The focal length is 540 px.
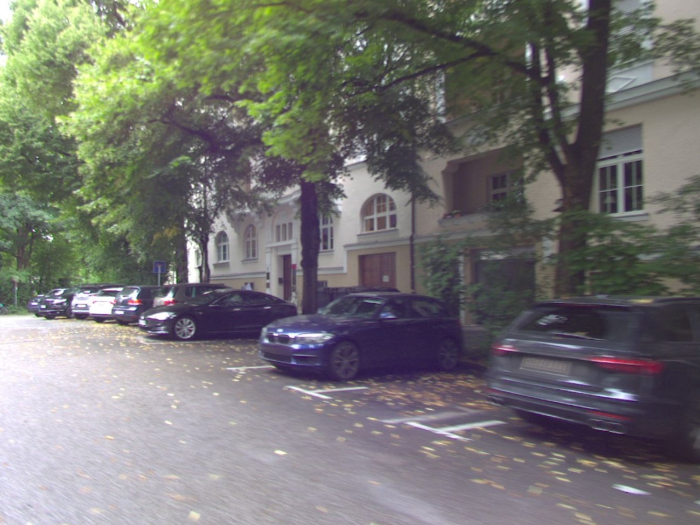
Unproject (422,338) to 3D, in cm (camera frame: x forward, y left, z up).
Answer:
(969, -126, -131)

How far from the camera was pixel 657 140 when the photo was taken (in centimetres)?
1508

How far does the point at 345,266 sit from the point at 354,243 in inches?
45.3

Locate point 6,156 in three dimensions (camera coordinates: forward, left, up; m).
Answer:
(20.48, 14.01, 4.25)

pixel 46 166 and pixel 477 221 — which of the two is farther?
pixel 46 166

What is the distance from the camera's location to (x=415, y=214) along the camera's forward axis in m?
21.6

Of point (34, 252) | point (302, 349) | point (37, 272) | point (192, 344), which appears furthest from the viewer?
point (34, 252)

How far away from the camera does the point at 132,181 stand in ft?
42.4

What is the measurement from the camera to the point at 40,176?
81.9ft

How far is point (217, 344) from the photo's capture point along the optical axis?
13348 mm

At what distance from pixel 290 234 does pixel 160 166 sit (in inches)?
698

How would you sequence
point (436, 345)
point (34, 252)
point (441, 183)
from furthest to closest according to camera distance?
point (34, 252) → point (441, 183) → point (436, 345)

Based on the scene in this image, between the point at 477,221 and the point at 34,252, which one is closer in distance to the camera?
the point at 477,221

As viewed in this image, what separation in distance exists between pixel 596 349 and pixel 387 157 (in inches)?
482

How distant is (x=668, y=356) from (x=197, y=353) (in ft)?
29.4

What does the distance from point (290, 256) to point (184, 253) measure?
651 centimetres

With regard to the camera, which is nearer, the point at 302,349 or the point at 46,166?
the point at 302,349

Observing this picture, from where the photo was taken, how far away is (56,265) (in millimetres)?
49181

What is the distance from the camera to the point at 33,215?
40.6 m

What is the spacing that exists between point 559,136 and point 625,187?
7.32 meters

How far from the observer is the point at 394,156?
15065 mm

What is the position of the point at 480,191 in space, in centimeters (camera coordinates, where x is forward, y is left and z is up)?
(2167, -498, 264)

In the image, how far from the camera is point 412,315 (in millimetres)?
10822
